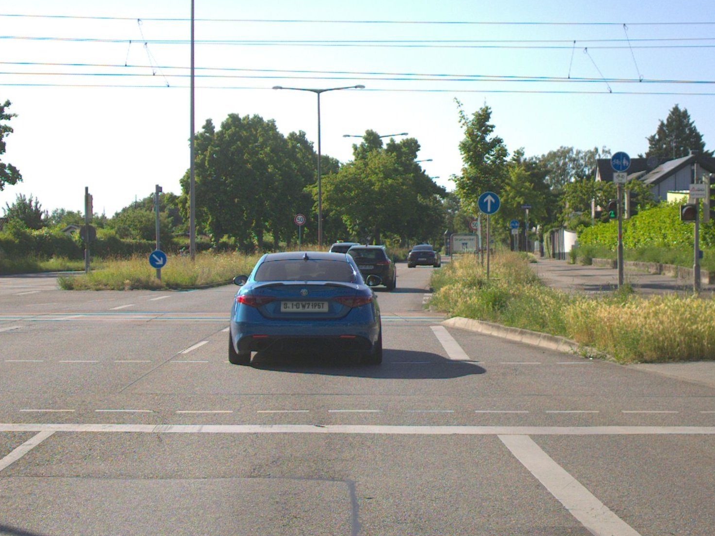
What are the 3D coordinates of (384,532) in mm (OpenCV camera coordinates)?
(137, 1359, 8608)

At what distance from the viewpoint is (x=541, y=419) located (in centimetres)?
1438

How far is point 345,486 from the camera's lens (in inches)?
402

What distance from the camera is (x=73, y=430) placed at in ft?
42.9

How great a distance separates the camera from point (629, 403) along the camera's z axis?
51.4 ft

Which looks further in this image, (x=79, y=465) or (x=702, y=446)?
(x=702, y=446)

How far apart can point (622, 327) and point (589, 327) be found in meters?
0.78

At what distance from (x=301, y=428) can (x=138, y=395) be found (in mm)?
2968

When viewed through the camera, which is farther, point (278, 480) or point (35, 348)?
point (35, 348)

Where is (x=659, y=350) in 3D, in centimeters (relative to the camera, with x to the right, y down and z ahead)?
(387, 105, 2140)

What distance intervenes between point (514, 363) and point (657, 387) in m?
3.31

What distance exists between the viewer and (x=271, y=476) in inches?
421

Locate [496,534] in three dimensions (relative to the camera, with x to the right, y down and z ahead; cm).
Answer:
(73, 139, 872)

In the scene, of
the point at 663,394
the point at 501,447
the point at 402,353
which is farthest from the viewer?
the point at 402,353

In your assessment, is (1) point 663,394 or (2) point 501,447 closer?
(2) point 501,447

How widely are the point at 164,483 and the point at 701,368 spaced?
11142 mm

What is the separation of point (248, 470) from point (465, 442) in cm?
244

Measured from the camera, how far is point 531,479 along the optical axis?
10736 millimetres

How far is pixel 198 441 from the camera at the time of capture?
12.5 metres

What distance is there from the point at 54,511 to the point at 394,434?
14.8ft

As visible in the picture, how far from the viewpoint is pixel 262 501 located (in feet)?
31.4

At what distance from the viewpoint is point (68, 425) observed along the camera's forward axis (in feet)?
44.0

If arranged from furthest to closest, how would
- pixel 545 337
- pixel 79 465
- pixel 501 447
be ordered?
pixel 545 337, pixel 501 447, pixel 79 465
